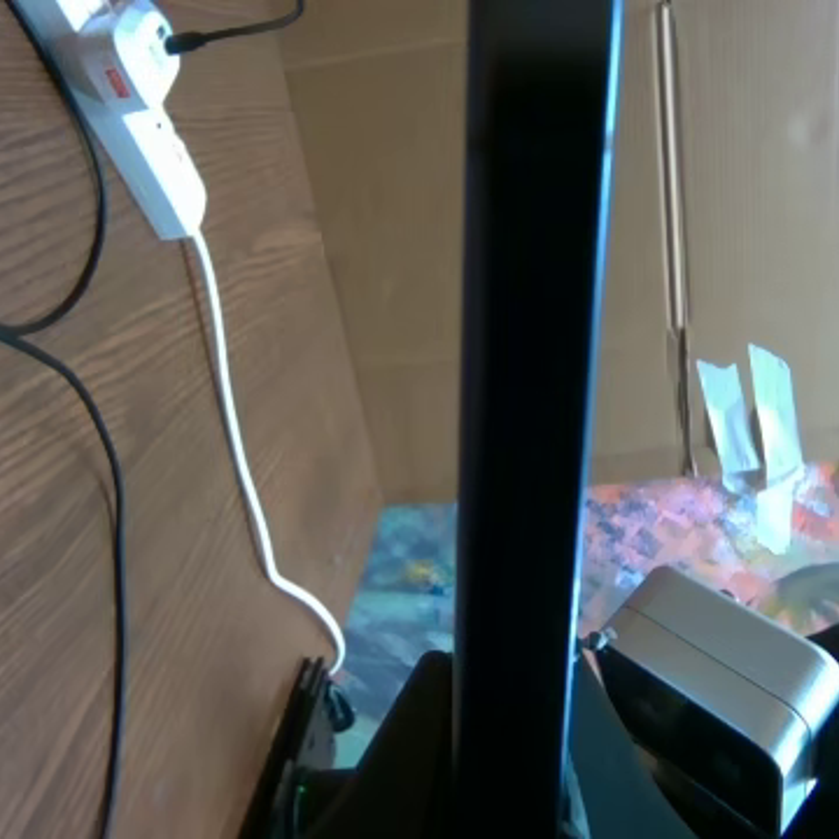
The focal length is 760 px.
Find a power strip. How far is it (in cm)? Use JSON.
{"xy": [101, 36], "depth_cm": 42.5}
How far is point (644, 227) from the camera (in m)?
0.932
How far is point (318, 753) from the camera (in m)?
0.650
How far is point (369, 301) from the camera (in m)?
0.995
